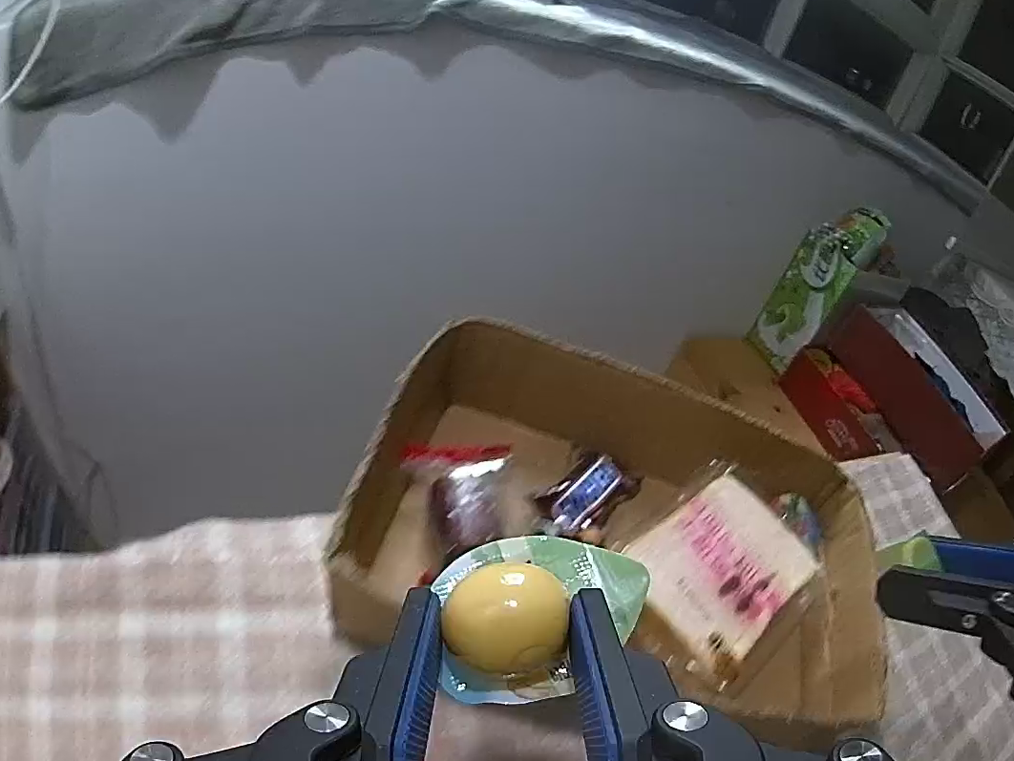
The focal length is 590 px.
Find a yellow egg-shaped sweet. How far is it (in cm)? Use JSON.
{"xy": [508, 614], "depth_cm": 11.1}
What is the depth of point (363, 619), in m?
0.219
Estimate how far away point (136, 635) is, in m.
0.216
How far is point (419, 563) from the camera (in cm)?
27.4
